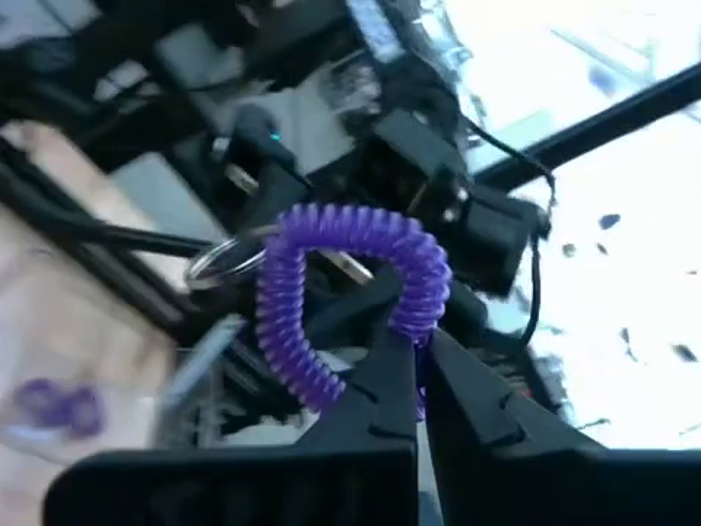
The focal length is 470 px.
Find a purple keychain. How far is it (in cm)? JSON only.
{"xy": [59, 408], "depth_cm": 48.2}
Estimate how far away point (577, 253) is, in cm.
349.8
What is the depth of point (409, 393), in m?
0.073
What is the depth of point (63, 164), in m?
0.626
